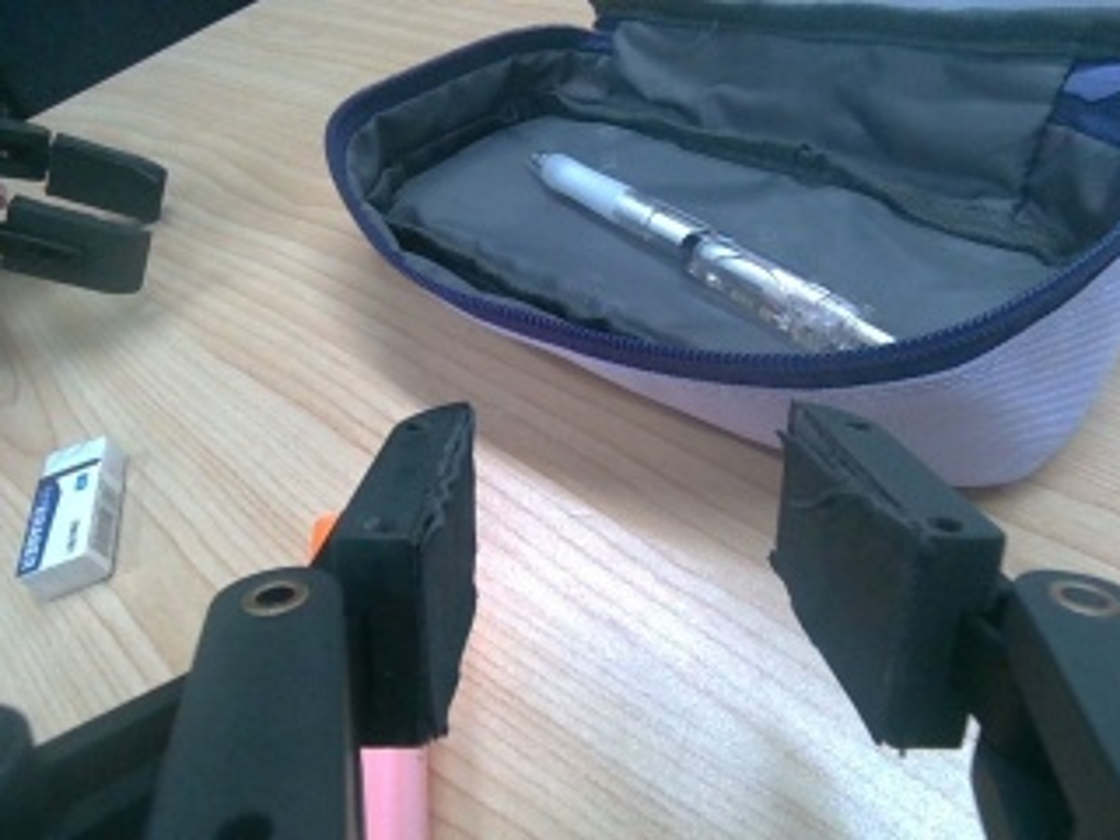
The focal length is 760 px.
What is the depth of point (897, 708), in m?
0.08
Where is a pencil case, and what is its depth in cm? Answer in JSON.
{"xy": [946, 421], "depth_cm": 14.0}
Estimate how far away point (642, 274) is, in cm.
21.2
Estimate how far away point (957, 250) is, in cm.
19.9
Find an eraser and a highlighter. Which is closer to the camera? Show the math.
Eraser: pixel (71, 516), depth ≈ 19.2 cm
Highlighter: pixel (393, 796), depth ≈ 12.7 cm
Depths: 12.7 < 19.2
Closer to the camera: highlighter
